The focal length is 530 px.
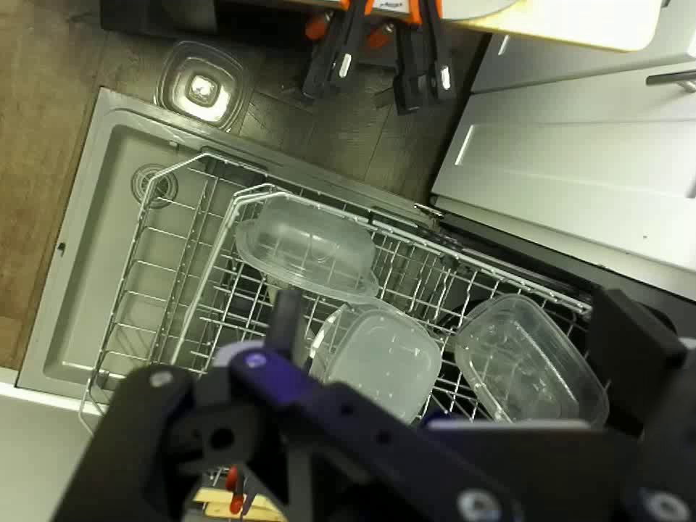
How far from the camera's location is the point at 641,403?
0.436ft

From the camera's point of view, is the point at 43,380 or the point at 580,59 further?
the point at 43,380

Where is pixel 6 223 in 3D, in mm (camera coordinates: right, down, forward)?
(-725, -79, 1137)

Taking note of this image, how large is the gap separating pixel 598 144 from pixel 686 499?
79.9 cm

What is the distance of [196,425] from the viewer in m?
0.109

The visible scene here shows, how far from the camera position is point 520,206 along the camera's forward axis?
89.9 centimetres

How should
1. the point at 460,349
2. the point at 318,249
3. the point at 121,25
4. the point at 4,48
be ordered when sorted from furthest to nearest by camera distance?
the point at 4,48
the point at 121,25
the point at 460,349
the point at 318,249

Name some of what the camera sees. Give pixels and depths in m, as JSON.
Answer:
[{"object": "door", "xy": [93, 275], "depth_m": 1.019}]

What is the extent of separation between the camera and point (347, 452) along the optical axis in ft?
0.271

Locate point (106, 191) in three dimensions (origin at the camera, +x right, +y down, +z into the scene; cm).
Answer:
(-44.9, -13.0, 99.1)

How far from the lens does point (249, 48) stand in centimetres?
103.8

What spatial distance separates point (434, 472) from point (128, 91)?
119.8 cm

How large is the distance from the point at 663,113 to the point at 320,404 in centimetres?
74.7

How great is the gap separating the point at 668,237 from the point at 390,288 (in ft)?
1.134

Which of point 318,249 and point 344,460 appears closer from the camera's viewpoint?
point 344,460

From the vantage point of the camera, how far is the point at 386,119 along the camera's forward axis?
1132 mm

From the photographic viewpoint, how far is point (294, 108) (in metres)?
1.089

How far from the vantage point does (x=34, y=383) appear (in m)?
1.042
